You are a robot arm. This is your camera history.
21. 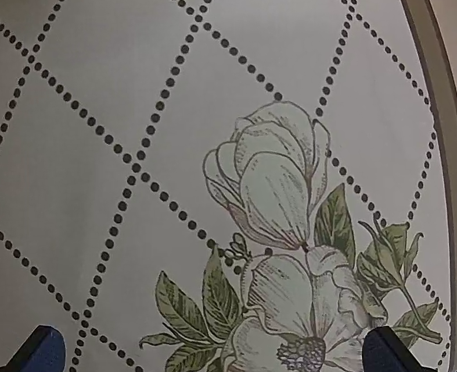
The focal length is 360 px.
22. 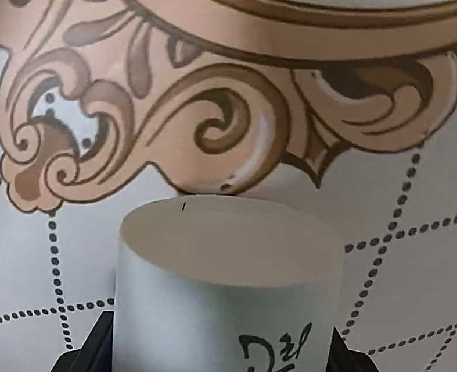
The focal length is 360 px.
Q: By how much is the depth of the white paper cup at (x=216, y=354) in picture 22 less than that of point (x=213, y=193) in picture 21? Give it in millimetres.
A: 213 millimetres
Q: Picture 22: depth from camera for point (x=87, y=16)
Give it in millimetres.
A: 92 millimetres
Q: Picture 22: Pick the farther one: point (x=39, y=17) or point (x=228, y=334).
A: point (x=39, y=17)
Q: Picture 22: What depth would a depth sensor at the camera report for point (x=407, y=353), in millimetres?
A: 140 millimetres
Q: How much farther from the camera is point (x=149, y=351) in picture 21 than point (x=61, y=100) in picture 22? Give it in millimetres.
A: 169 millimetres
